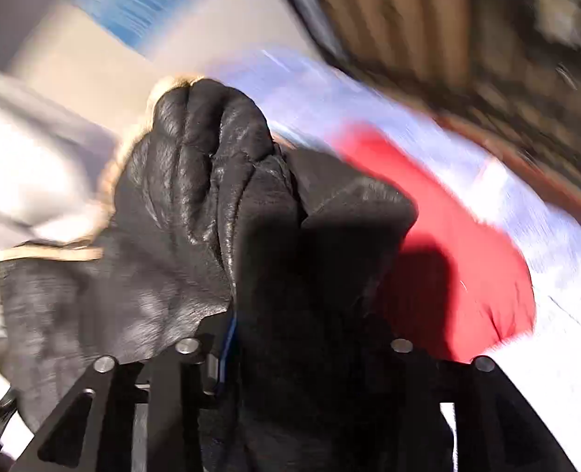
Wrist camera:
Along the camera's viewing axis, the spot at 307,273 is 10.7 cm out.
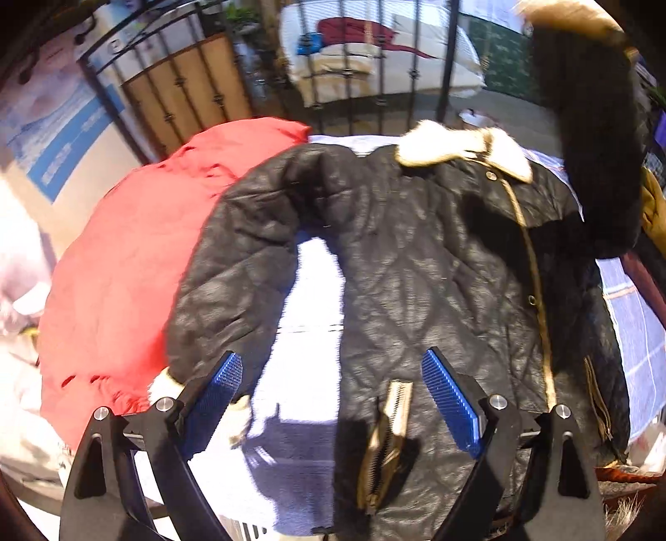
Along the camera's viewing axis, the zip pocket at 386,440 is 19.8 cm out.
